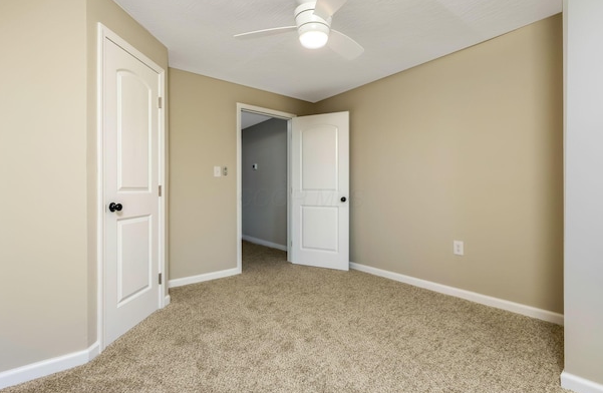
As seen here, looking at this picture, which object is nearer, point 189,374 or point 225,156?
point 189,374

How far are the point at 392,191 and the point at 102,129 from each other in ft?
8.65

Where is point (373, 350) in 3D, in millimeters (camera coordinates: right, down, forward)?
(438, 935, 1731)

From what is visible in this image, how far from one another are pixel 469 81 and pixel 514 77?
1.10ft

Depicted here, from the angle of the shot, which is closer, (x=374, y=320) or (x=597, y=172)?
(x=597, y=172)

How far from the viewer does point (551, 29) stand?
2046mm

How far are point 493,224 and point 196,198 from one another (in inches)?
110

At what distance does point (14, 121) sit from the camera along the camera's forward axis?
143 centimetres

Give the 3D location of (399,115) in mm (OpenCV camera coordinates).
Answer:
(1046, -860, 3046)

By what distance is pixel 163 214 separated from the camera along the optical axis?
2.38 metres

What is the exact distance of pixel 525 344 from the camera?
5.84ft

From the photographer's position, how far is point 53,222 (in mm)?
1518

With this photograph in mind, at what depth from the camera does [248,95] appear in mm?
3411

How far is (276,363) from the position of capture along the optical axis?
5.23ft

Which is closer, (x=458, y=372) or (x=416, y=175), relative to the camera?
(x=458, y=372)

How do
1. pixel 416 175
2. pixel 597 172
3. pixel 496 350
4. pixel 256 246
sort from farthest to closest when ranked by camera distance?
pixel 256 246 > pixel 416 175 > pixel 496 350 > pixel 597 172

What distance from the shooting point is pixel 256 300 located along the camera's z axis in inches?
99.9

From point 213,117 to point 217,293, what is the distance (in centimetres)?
184

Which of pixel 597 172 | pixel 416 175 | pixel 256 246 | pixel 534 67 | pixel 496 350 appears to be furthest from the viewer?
pixel 256 246

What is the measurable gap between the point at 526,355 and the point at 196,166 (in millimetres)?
3034

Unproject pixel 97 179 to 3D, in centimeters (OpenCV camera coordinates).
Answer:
(-122, -10, 170)

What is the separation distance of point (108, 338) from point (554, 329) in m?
2.95

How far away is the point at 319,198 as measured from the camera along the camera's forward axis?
366cm
